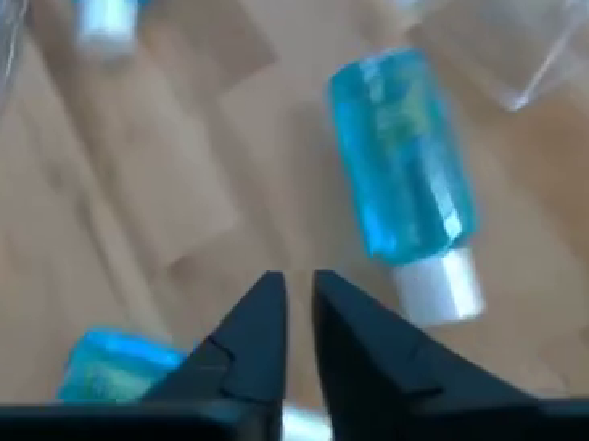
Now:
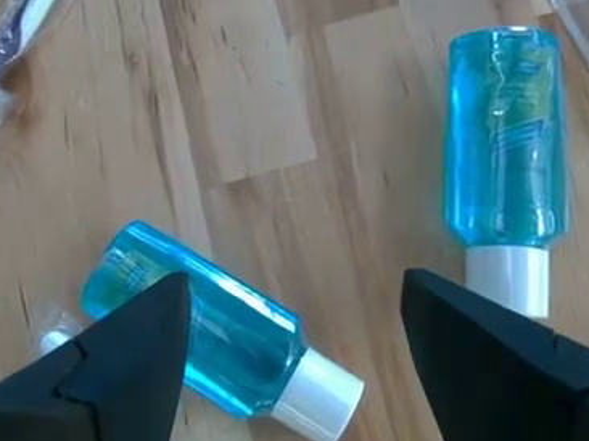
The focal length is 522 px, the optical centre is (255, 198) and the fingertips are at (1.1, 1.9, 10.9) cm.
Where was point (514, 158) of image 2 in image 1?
[411, 173]
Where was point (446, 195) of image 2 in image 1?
[363, 224]
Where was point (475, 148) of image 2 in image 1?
[374, 174]
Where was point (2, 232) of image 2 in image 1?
out of view
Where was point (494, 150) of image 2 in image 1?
[392, 171]
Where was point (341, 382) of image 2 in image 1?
[313, 435]
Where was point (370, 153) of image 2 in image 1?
[288, 205]
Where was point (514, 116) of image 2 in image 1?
[400, 135]
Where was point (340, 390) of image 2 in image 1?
out of view
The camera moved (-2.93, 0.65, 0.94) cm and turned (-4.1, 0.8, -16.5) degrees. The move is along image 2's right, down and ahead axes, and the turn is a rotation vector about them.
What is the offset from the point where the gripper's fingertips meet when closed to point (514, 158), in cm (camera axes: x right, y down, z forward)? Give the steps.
Same point in image 1: (411, 173)
Lens distortion: small
Corrected for the turn = (411, 173) rotated by (4.1, -0.8, 16.5) degrees = (410, 180)
Parallax in x = 410 − 514 = -104 px
Pixels from centre = 410 − 255 = 155 px
Depth = (focal length × move right − pixels from centre × move ahead) ÷ parallax = (522 × (-2.93) − 155 × 0.94) ÷ (-104) = (-1529.46 − 145.7) ÷ (-104) = -1675.16 ÷ (-104) = 16.1 cm
Right of the camera = (x − centre x) × depth ÷ focal length = (514 − 255) × 16.1 ÷ 522 = 8.0 cm
Down from the camera = (y − centre y) × depth ÷ focal length = (158 − 198) × 16.1 ÷ 522 = -1.2 cm
From the fingertips = (right, down, depth) − fingertips = (8.0, -1.2, 16.1) − (1.1, 1.9, 10.9) = (6.9, -3.1, 5.2) cm
Between the fingers? no
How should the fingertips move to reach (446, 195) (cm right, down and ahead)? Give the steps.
Same point in image 1: (363, 224)
Lens distortion: small
Corrected for the turn = (363, 224) rotated by (4.1, -0.8, 16.5) degrees = (349, 216)
Parallax in x = 349 − 446 = -97 px
Pixels from centre = 349 − 255 = 94 px
Depth = (focal length × move right − pixels from centre × move ahead) ÷ parallax = (522 × (-2.93) − 94 × 0.94) ÷ (-97) = (-1529.46 − 88.36) ÷ (-97) = -1617.82 ÷ (-97) = 16.7 cm
Right of the camera = (x − centre x) × depth ÷ focal length = (446 − 255) × 16.7 ÷ 522 = 6.1 cm
Down from the camera = (y − centre y) × depth ÷ focal length = (195 − 198) × 16.7 ÷ 522 = -0.1 cm
From the fingertips = (right, down, depth) − fingertips = (6.1, -0.1, 16.7) − (1.1, 1.9, 10.9) = (5.0, -2.0, 5.8) cm
Between the fingers? no
